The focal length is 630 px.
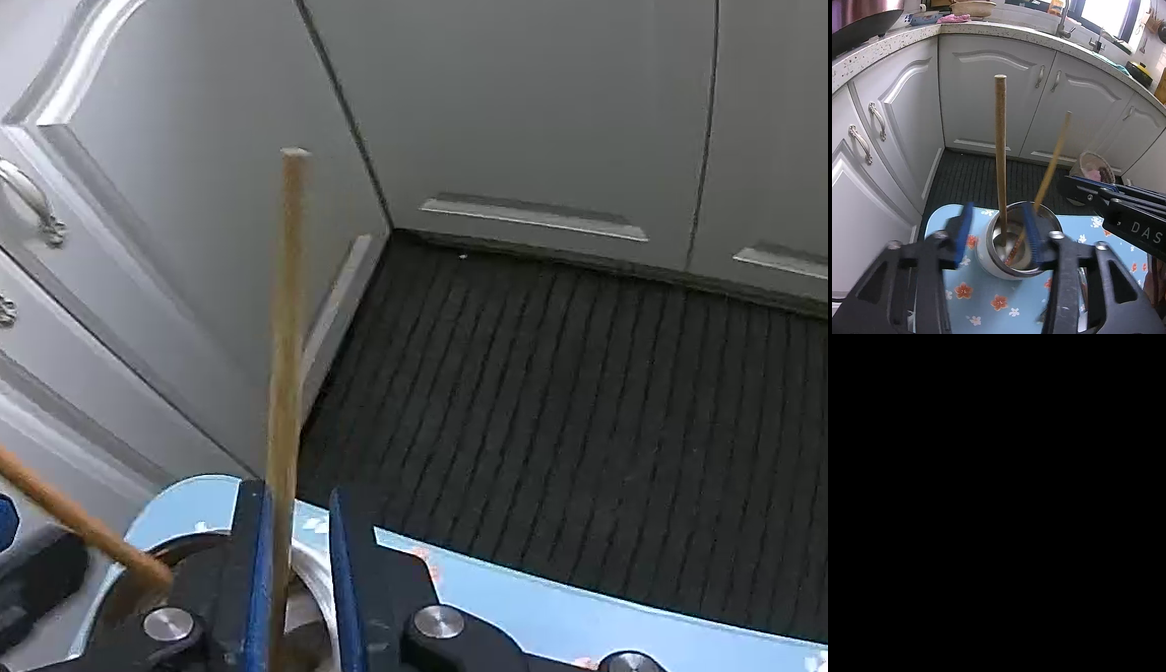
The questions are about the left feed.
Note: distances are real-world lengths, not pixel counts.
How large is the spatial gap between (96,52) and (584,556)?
2.460 ft

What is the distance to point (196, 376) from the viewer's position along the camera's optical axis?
0.609 m

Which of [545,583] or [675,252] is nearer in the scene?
[545,583]

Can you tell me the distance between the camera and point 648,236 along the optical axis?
81.1cm

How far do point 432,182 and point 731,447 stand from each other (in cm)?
55.2

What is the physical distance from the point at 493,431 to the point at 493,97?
0.431 metres

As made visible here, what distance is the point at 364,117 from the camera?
798 mm

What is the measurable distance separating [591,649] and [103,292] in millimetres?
440

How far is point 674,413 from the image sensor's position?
2.637 feet

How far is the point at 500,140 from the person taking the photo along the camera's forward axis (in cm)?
76.0

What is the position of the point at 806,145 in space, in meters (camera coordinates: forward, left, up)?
(0.577, -0.447, 0.205)

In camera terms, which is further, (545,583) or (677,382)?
(677,382)

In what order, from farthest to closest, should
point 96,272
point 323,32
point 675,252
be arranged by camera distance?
point 675,252 → point 323,32 → point 96,272

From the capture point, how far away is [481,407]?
0.868 m

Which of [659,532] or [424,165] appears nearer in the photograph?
[659,532]

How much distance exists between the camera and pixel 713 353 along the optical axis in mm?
833

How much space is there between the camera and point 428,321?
3.125 feet

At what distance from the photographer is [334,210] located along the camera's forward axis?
2.687 ft

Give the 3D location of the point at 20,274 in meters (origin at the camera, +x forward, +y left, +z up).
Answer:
(0.388, 0.281, 0.046)

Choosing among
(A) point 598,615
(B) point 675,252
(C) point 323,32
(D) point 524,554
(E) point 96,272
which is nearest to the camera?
(A) point 598,615

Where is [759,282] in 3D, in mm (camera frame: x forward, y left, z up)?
(781, -489, 73)

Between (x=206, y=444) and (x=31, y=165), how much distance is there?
1.208 ft

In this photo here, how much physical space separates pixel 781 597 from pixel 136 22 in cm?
93.0
